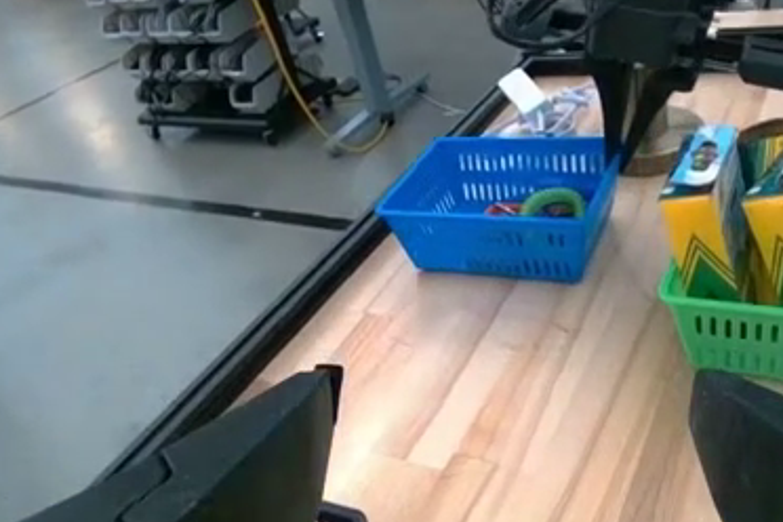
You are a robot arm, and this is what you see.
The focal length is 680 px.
The yellow crayon box at pixel (706, 186) appears at a camera distance of 12.8 in.
Relative to the gripper, the yellow crayon box at pixel (706, 186) is on the right.
